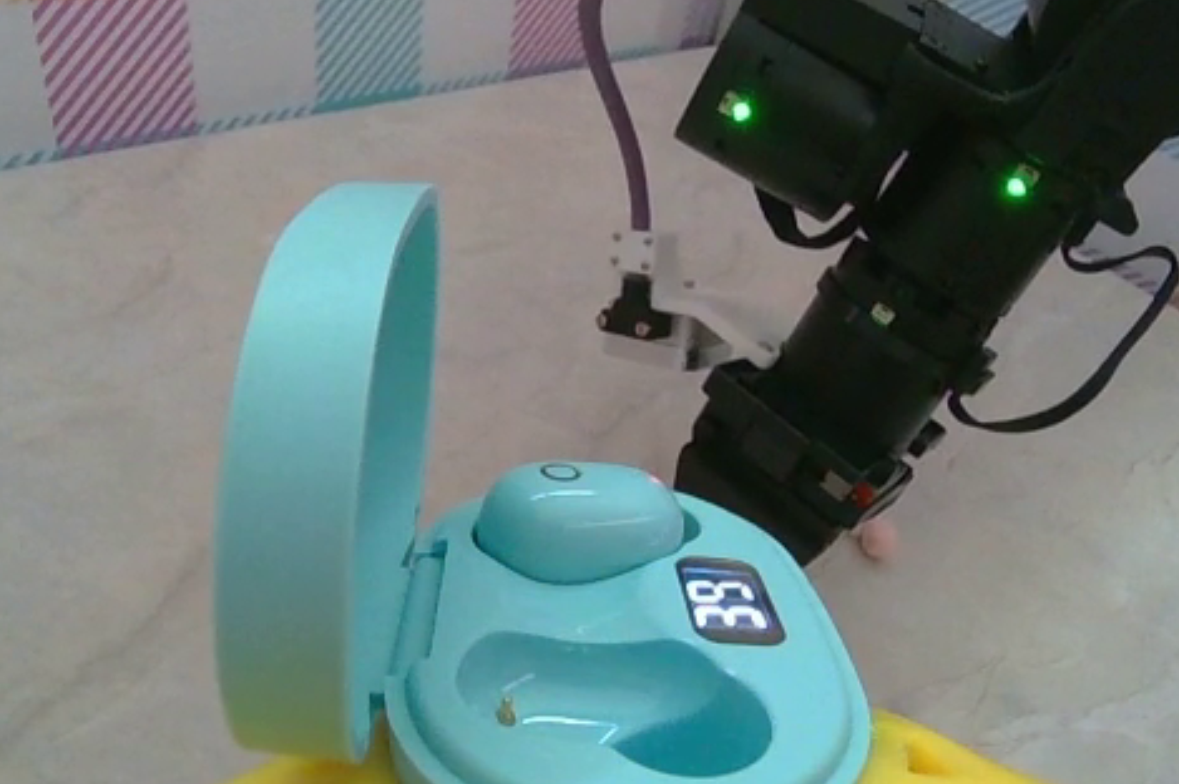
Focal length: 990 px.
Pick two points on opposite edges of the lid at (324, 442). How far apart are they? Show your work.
Physical size ≈ 3.9 cm
Edges: (297, 753), (347, 185)
Size in pixels = √((347 − 297)² + (753 − 185)²) = 570 px
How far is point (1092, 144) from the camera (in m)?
0.26
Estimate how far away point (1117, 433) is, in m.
0.57
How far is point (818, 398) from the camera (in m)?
0.34
